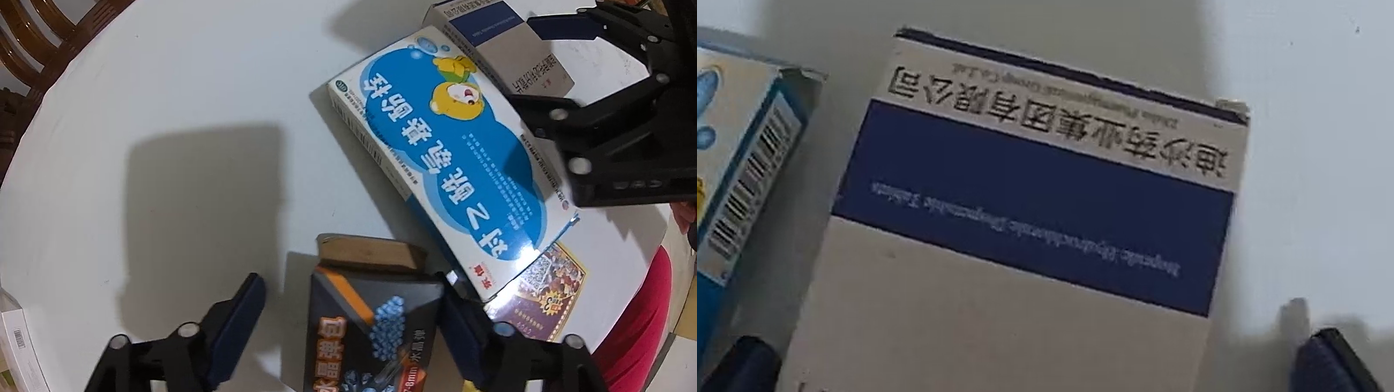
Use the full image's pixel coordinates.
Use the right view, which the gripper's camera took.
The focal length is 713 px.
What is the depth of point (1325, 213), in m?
0.127
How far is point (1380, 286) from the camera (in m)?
0.122
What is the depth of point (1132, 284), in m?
0.103
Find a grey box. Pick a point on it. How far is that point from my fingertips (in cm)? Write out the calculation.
Where the fingertips would meet: pixel (1050, 349), depth ≈ 12.9 cm
Grey box: pixel (1009, 324), depth ≈ 10.2 cm
Ahead = object depth − fingertip depth = 10.2 − 12.9 = -2.7 cm
Right of the fingertips ≈ -0.6 cm
Down from the fingertips ≈ -1.2 cm
Total distance = √(ahead² + right² + down²) = √((-2.7)² + (-0.6)² + (-1.2)²) = 3.0 cm
